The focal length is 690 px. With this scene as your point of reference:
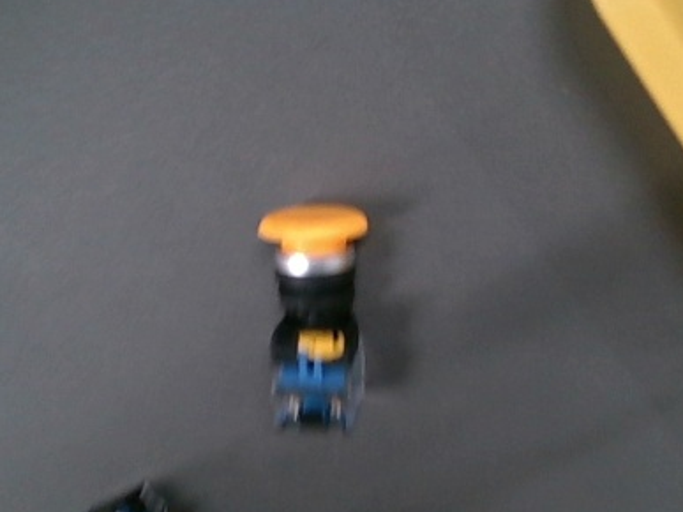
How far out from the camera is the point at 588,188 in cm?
24.8

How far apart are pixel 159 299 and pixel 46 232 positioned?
0.06 m

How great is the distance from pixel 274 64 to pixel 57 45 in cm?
8.6

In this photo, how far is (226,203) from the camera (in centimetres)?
26.9

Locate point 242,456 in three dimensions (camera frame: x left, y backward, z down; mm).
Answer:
(43, -293, 88)

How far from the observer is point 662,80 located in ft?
0.68

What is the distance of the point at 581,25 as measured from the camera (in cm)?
23.6

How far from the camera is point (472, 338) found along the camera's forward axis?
0.27m

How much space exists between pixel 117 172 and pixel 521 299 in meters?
0.17

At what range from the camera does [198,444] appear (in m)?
0.29

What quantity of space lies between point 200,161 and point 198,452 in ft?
0.42

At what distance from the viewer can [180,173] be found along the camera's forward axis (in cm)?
26.9

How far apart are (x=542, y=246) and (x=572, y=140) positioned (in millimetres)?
39

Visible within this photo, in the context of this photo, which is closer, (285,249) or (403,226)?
(285,249)

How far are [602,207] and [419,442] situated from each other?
0.385ft

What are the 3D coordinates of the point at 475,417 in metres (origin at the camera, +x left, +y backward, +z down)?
(-0.054, -0.274, 0.066)

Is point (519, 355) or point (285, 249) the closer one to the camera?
point (285, 249)

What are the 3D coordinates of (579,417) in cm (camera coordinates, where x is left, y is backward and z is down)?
(-9.4, -26.7, 6.4)

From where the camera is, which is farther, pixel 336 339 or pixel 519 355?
pixel 519 355

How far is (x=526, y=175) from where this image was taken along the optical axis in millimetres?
250

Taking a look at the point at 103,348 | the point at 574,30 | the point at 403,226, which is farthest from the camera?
the point at 103,348

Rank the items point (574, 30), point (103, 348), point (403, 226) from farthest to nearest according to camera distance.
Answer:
point (103, 348), point (403, 226), point (574, 30)

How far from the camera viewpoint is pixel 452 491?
0.927 ft
